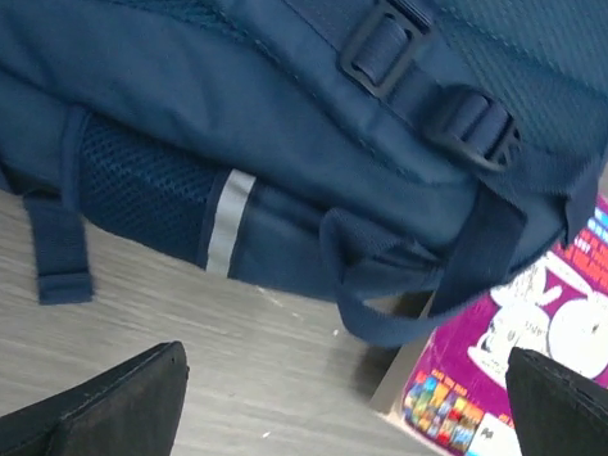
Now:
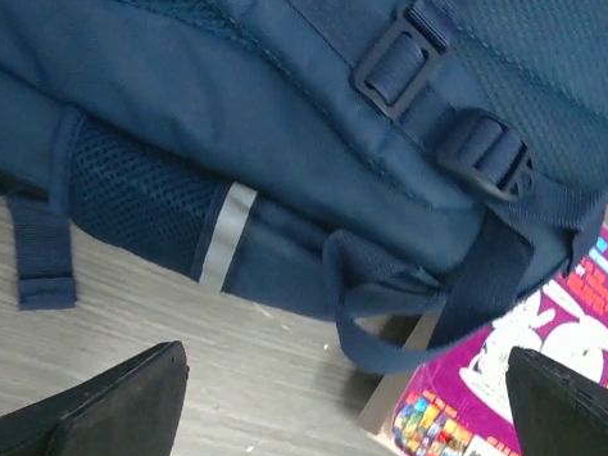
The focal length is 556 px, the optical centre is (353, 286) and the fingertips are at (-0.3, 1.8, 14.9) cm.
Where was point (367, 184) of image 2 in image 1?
[359, 163]
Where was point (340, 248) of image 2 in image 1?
[336, 226]
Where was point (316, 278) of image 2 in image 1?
[315, 257]
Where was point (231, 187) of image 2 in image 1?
[230, 174]
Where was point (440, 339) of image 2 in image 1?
[439, 308]
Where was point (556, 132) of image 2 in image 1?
[544, 104]
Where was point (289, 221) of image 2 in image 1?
[286, 203]
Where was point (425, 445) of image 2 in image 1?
[436, 423]
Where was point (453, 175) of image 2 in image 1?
[442, 149]
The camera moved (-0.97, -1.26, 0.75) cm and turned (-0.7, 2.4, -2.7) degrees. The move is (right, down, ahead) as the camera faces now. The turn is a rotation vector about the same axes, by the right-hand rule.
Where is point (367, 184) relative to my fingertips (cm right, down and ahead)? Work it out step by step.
In image 1: (359, 163)
Lens distortion: small
With the camera's turn undone = (359, 163) rotated by (0.7, -2.4, 2.7) degrees = (342, 156)
Shift in y = 156 − 184 = -28 px
Pixels from centre = 156 − 286 = -130 px
Depth = (focal length × move down − pixels from centre × move ahead) ÷ shift = (556 × (-1.26) − (-130) × 0.75) ÷ (-28) = (-700.56 − (-97.5)) ÷ (-28) = -603.06 ÷ (-28) = 21.5 cm
Right of the camera = (x − centre x) × depth ÷ focal length = (367 − 353) × 21.5 ÷ 556 = 0.5 cm
Down from the camera = (y − centre y) × depth ÷ focal length = (184 − 286) × 21.5 ÷ 556 = -3.9 cm
From the fingertips = (right, down, depth) − fingertips = (0.5, -3.9, 21.5) − (-0.3, 1.8, 14.9) = (0.8, -5.7, 6.6) cm
Would the fingertips close on that exact spot? no
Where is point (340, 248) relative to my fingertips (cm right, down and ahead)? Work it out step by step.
In image 1: (336, 226)
Lens distortion: small
With the camera's turn undone = (336, 226) rotated by (0.7, -2.4, 2.7) degrees = (316, 218)
Shift in y = 218 − 248 = -30 px
Pixels from centre = 218 − 286 = -68 px
Depth = (focal length × move down − pixels from centre × move ahead) ÷ shift = (556 × (-1.26) − (-68) × 0.75) ÷ (-30) = (-700.56 − (-51)) ÷ (-30) = -649.56 ÷ (-30) = 21.7 cm
Right of the camera = (x − centre x) × depth ÷ focal length = (340 − 353) × 21.7 ÷ 556 = -0.5 cm
Down from the camera = (y − centre y) × depth ÷ focal length = (248 − 286) × 21.7 ÷ 556 = -1.5 cm
From the fingertips = (right, down, depth) − fingertips = (-0.5, -1.5, 21.7) − (-0.3, 1.8, 14.9) = (-0.2, -3.3, 6.8) cm
Would the fingertips close on that exact spot? no
